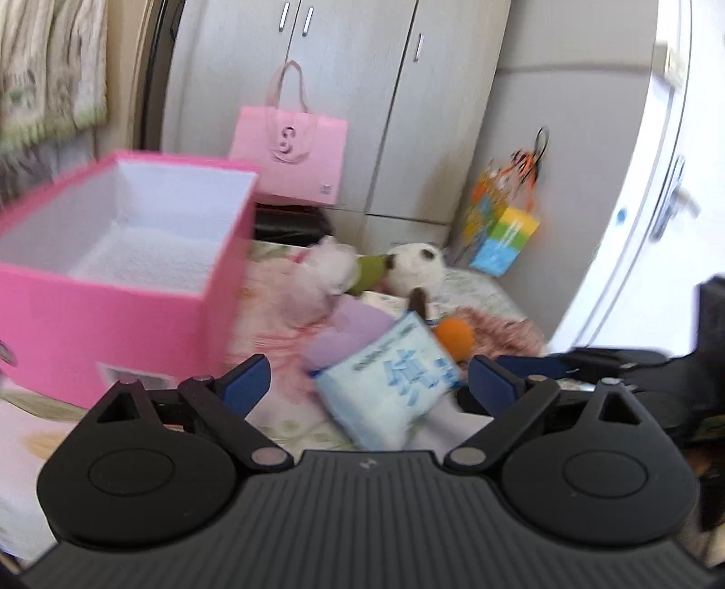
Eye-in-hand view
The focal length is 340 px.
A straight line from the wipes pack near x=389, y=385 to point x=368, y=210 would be 97 cm long.
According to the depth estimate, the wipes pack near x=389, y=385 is 23 cm from the camera.
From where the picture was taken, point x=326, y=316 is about 33 cm away.
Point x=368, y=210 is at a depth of 115 cm.
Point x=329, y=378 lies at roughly 21 cm from the camera.
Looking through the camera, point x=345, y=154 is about 102 cm away.
